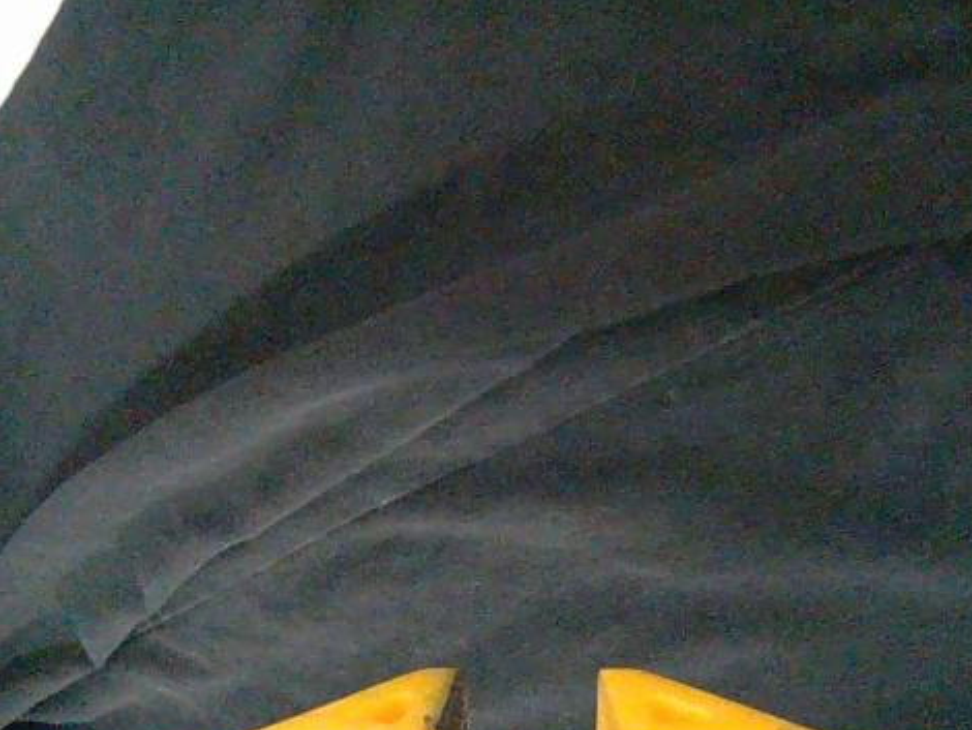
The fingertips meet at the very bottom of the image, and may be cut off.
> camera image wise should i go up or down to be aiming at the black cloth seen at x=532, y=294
up
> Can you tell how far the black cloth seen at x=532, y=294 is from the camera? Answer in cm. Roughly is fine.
14 centimetres
